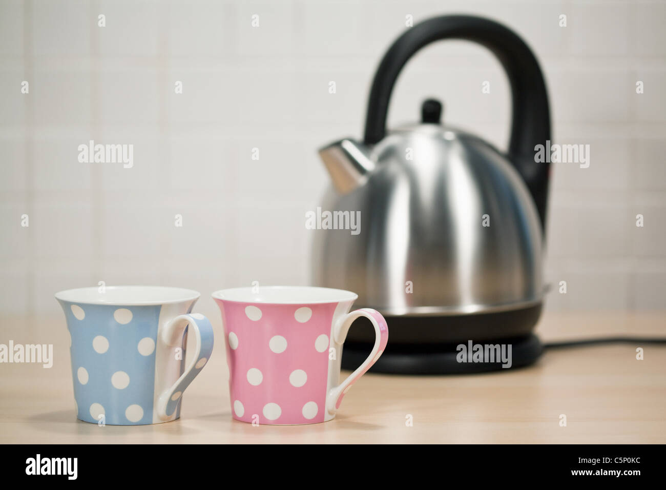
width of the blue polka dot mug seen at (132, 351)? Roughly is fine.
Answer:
9 centimetres
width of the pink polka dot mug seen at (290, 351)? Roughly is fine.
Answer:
9 centimetres
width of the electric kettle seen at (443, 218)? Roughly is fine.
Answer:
17 centimetres
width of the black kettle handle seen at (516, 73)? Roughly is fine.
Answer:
15 centimetres
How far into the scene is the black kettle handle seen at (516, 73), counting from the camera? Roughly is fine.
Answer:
92 centimetres
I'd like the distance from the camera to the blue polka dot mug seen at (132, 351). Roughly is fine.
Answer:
67 centimetres
